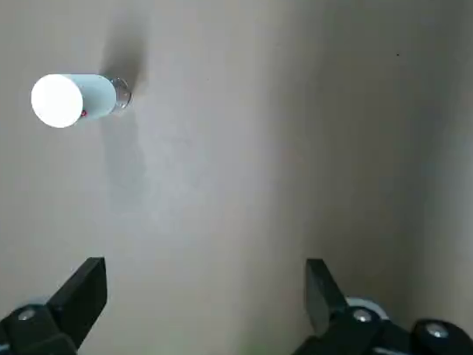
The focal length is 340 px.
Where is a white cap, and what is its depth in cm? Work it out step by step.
Pixel: (56, 98)
Opposite edges: (56, 74), (56, 127)
Size in pixels = 127 - 74 = 53 px
Real size ≈ 5.9 cm
Depth = focal length × real size / size in pixels = 340 × 5.9 / 53 = 37.8 cm
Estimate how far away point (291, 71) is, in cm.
53.7
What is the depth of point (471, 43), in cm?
52.2
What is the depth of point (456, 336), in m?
0.088
